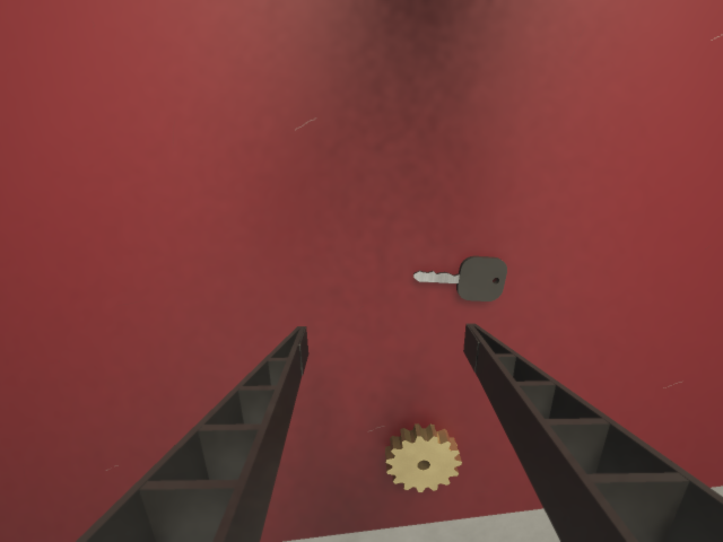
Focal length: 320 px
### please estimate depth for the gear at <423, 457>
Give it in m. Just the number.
0.227

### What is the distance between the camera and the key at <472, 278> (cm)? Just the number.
19.1

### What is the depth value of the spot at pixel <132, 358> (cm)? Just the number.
21.4

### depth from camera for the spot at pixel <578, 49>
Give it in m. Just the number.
0.155

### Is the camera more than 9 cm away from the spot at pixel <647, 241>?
Yes

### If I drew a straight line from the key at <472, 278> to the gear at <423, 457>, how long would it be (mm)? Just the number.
134

